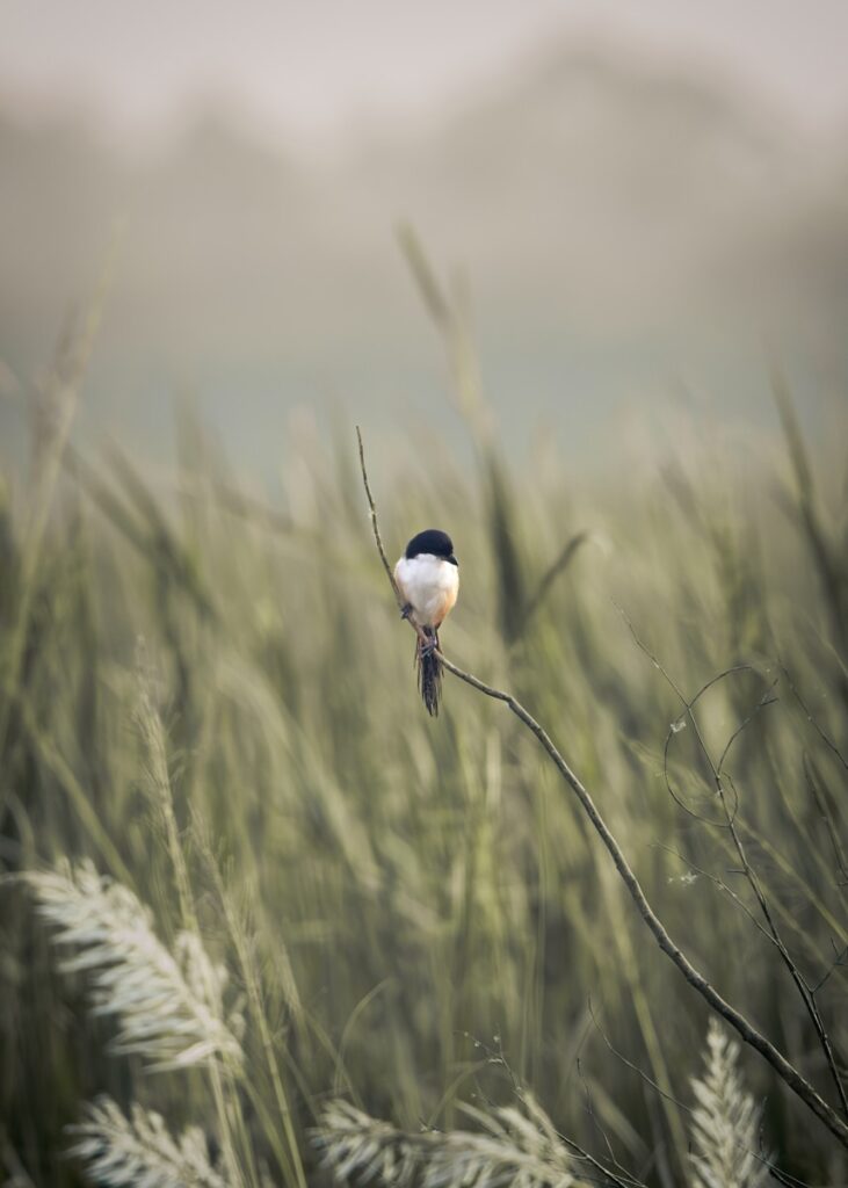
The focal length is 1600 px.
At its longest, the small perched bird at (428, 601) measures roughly 0.21 m.
